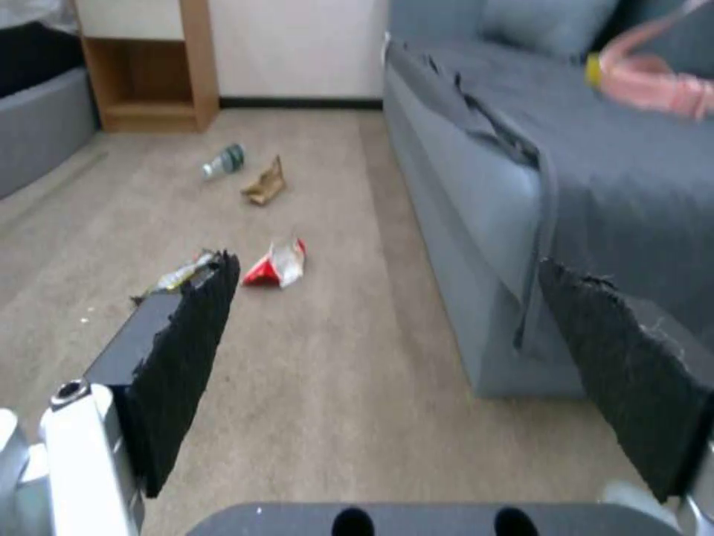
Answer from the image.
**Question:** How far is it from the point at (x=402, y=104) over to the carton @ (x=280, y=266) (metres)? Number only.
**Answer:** 0.58

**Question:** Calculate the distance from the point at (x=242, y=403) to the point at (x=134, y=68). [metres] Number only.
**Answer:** 1.58

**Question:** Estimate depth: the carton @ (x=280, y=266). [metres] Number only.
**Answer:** 0.79

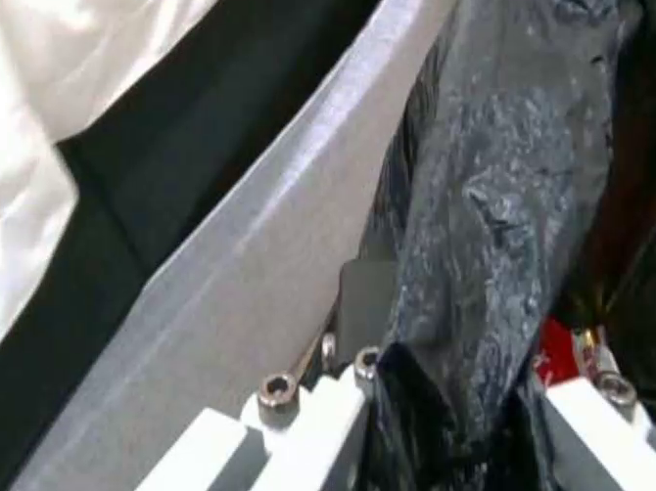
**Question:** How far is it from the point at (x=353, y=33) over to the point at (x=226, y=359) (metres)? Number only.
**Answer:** 0.32

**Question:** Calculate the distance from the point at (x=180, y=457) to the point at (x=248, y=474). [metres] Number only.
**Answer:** 0.01

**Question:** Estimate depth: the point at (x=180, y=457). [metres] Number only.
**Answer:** 0.08

